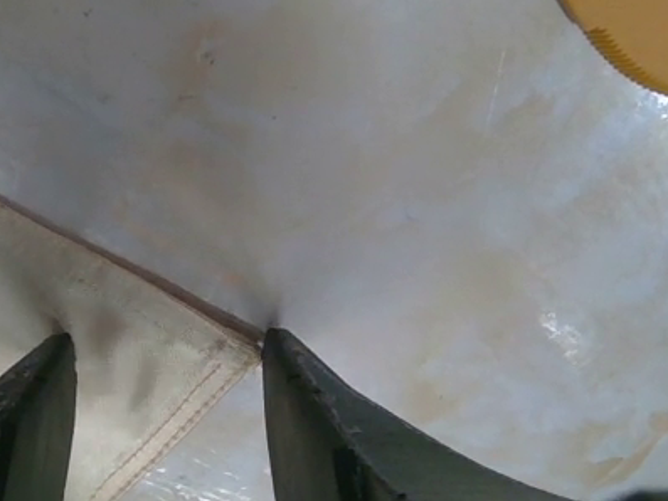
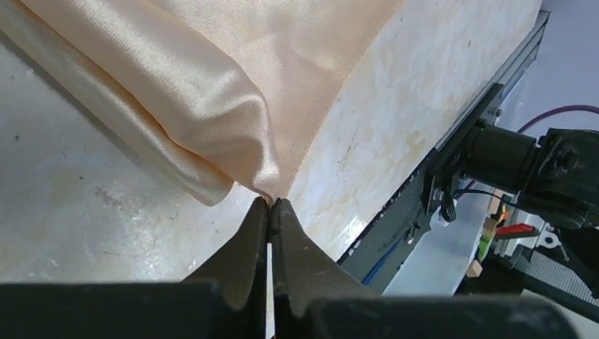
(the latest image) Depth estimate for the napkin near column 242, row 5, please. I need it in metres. I'd estimate 0.148 meters.
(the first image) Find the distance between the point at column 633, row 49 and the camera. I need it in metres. Approximately 0.126 meters.
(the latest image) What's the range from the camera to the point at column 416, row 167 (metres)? The point at column 416, row 167 sits about 0.395 meters away.
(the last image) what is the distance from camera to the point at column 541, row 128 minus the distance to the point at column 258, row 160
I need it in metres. The point at column 541, row 128 is farther by 0.595 meters.
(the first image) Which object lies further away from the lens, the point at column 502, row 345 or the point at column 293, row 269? The point at column 502, row 345 is deeper.
